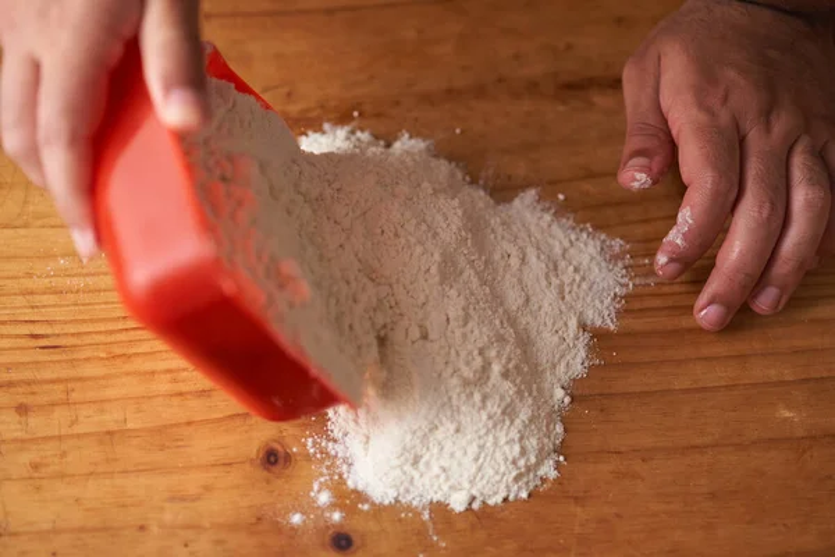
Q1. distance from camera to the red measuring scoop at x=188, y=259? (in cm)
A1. About 45.6 cm.

